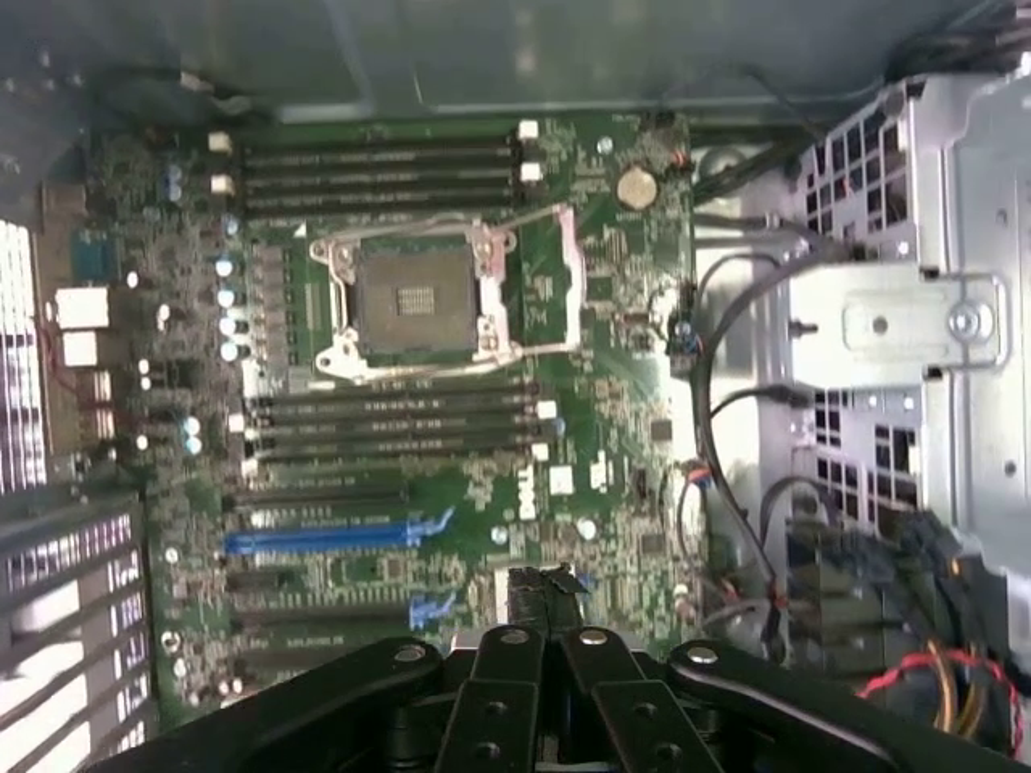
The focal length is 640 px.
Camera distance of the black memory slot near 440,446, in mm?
317 mm
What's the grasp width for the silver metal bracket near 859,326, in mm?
48 mm
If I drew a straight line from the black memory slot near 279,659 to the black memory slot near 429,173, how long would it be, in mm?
256 mm
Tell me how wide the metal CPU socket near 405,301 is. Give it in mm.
59 mm
